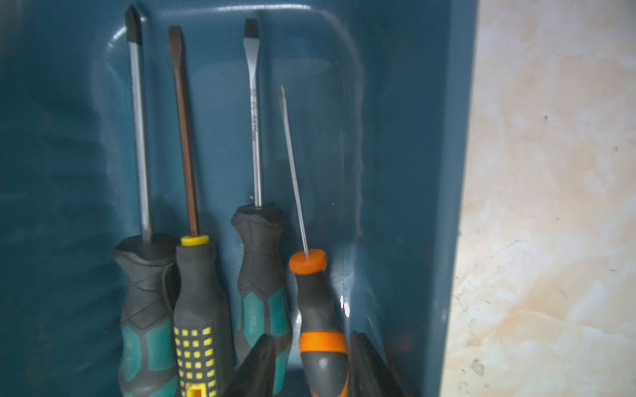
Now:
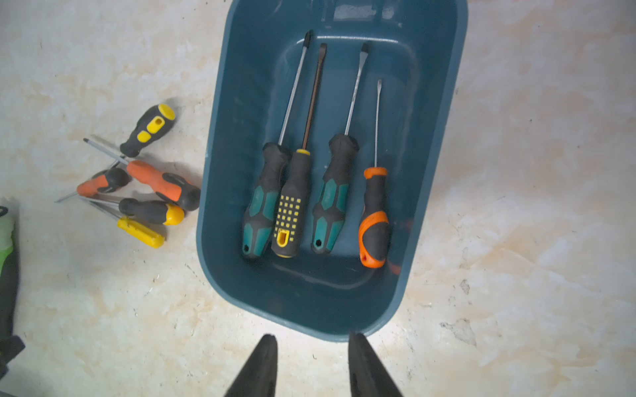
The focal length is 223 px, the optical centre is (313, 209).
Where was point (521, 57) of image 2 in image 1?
[523, 8]
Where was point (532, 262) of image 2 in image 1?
[561, 320]
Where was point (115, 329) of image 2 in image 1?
out of view
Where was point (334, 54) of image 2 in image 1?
[200, 46]
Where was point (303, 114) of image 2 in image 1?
[178, 167]
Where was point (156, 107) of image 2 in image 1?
out of view
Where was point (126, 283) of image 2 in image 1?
out of view
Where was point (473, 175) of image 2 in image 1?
[470, 217]
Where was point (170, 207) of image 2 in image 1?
out of view
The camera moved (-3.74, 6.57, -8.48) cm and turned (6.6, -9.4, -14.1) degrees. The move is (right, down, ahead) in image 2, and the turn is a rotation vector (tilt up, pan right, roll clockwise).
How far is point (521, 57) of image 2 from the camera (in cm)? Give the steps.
In image 1: (523, 8)
Lens distortion: small, but non-square pixels can throw off triangulation
Depth by eye ≈ 17.3 cm
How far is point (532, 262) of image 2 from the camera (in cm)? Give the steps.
In image 1: (561, 320)
Lens distortion: small, but non-square pixels can throw off triangulation
Depth by eye ≈ 17.7 cm
